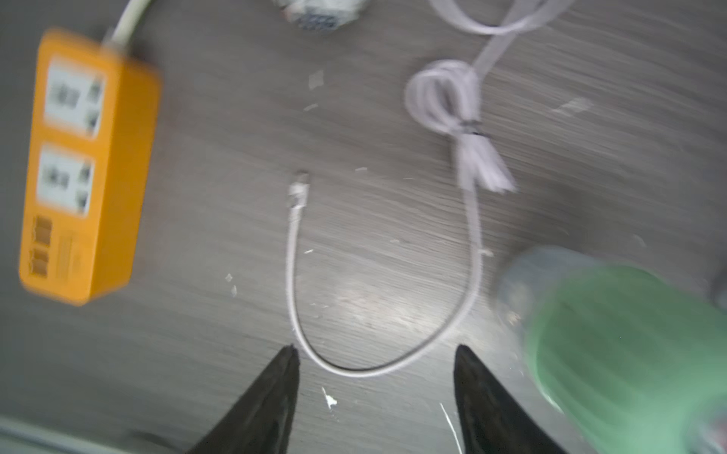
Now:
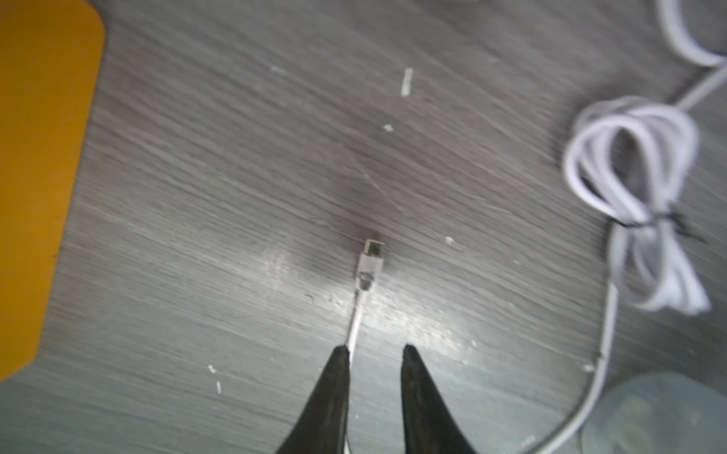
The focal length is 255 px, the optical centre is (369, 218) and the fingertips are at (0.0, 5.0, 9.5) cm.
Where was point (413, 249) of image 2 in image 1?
[342, 178]
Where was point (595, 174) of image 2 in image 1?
[432, 109]
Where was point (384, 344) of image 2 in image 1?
[336, 248]
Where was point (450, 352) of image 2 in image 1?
[381, 250]
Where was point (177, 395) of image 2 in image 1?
[211, 297]
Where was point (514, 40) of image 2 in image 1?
[375, 44]
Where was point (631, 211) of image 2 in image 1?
[456, 127]
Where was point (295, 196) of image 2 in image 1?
[267, 154]
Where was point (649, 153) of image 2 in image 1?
[454, 89]
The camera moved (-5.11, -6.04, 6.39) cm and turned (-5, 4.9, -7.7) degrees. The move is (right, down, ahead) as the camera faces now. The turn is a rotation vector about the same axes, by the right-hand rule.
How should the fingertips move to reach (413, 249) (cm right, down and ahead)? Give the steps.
In image 1: (342, 178)
Lens distortion: small
Without the rotation = (342, 178) rotated by (5, -4.9, 7.7) degrees = (326, 149)
Parallax in y = 149 − 249 = -100 px
Pixels from centre = 149 − 218 = -69 px
Depth = (focal length × move down − pixels from centre × move ahead) / parallax = (255 × (-6.04) − (-69) × 6.39) / (-100) = (-1540.2 − (-440.91)) / (-100) = -1099.29 / (-100) = 11.0 cm
Right of the camera = (x − centre x) × depth / focal length = (413 − 369) × 11.0 / 255 = 1.9 cm
Down from the camera = (y − centre y) × depth / focal length = (249 − 218) × 11.0 / 255 = 1.3 cm
Offset = (right, down, depth) − fingertips = (1.9, 1.3, 11.0) − (0.0, 5.0, 9.5) = (1.9, -3.7, 1.5) cm
If I closed now, would that point be between the fingertips? no
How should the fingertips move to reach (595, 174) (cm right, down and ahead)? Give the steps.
In image 1: (432, 109)
Lens distortion: small
Without the rotation = (432, 109) rotated by (5, -4.9, 7.7) degrees = (427, 93)
Parallax in x = 427 − 595 = -168 px
Pixels from centre = 427 − 369 = 58 px
Depth = (focal length × move right − pixels from centre × move ahead) / parallax = (255 × (-5.11) − 58 × 6.39) / (-168) = (-1303.05 − 370.62) / (-168) = -1673.67 / (-168) = 10.0 cm
Right of the camera = (x − centre x) × depth / focal length = (595 − 369) × 10.0 / 255 = 8.9 cm
Down from the camera = (y − centre y) × depth / focal length = (174 − 218) × 10.0 / 255 = -1.7 cm
Offset = (right, down, depth) − fingertips = (8.9, -1.7, 10.0) − (0.0, 5.0, 9.5) = (8.9, -6.7, 0.5) cm
If I closed now, would that point be between the fingertips? no
